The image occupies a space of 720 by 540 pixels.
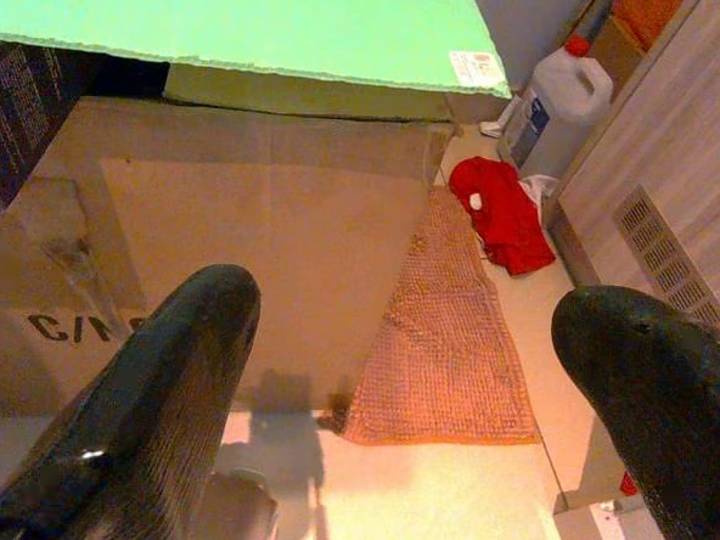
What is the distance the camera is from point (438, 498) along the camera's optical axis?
637 mm

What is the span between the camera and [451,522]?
2.042 feet

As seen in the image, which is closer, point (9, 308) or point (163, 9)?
point (163, 9)

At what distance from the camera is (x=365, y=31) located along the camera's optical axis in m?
0.23

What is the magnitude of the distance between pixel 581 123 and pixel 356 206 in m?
0.66

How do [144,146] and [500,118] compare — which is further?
[500,118]

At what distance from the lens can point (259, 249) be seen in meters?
0.35

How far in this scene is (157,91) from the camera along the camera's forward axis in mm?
249

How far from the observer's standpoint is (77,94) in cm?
22.8

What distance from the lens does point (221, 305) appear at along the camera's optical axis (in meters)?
0.09

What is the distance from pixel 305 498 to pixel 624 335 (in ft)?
2.01

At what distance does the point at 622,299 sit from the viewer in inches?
3.33

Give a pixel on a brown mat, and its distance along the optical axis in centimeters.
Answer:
(438,346), 76.0 centimeters

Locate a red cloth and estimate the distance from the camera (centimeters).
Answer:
(505, 211), 89.0 centimeters

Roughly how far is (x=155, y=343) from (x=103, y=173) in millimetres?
250

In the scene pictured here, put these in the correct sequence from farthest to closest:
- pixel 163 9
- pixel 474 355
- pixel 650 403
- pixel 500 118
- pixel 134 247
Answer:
1. pixel 500 118
2. pixel 474 355
3. pixel 134 247
4. pixel 163 9
5. pixel 650 403

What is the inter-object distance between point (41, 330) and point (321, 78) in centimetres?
37.3

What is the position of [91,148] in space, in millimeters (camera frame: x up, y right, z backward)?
(65, -143, -264)

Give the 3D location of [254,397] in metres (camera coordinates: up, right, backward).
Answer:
(-0.160, -0.132, -0.621)
